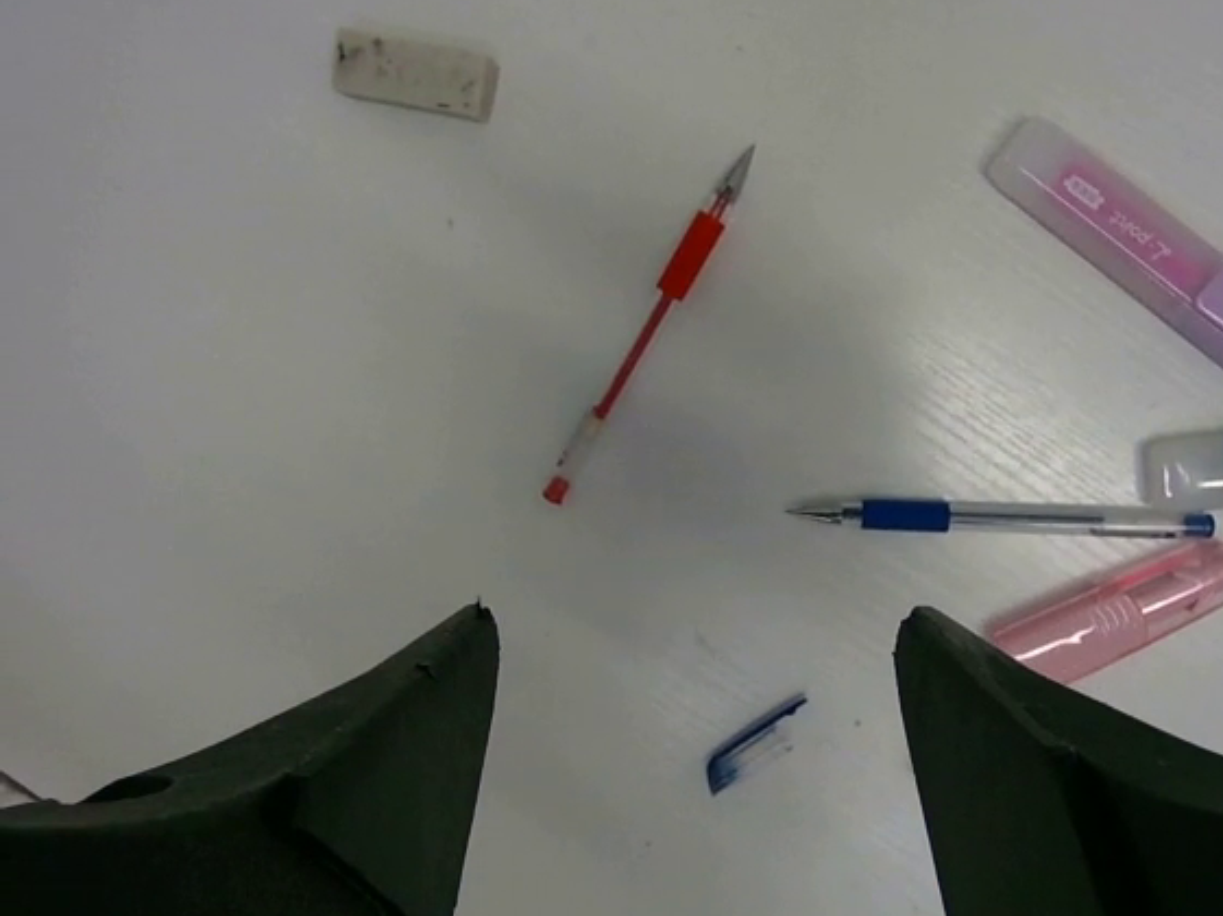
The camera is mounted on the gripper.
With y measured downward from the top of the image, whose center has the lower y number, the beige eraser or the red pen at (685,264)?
the beige eraser

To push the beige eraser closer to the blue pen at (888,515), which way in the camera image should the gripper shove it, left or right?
right

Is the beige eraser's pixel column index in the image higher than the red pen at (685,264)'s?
no

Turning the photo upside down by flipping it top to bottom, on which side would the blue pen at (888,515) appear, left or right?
right

